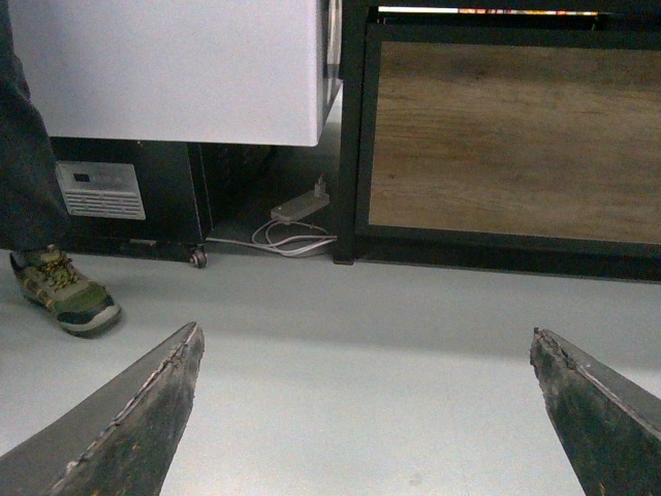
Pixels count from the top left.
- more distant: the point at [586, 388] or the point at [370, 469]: The point at [370, 469].
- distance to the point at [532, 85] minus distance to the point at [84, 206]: -7.3 inches.
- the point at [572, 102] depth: 33.1 inches.
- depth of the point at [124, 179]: 38.2 inches.
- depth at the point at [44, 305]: 33.3 inches.
